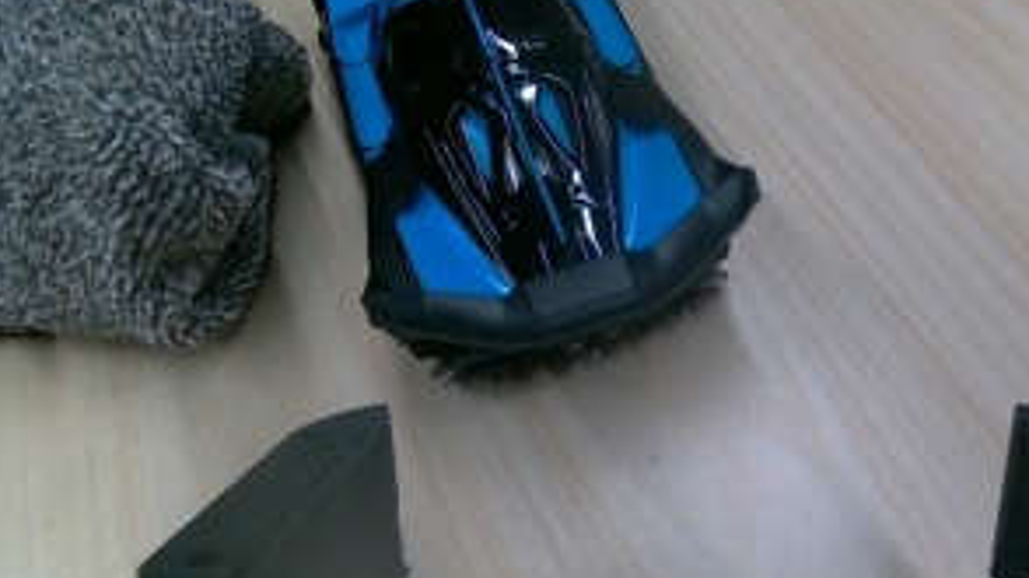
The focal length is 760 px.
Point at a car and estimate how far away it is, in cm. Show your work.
Position in the image: (537, 138)
Edge pixels: (364, 182), (692, 128)
Size in pixels = √((692 - 364)² + (182 - 128)²) = 332 px
True size ≈ 6.3 cm
Depth = focal length × true size / size in pixels = 760 × 6.3 / 332 = 14.4 cm
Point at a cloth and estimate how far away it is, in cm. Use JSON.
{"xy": [61, 152], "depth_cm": 12.5}
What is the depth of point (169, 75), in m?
0.130
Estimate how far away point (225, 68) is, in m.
0.138
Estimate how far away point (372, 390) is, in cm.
15.5
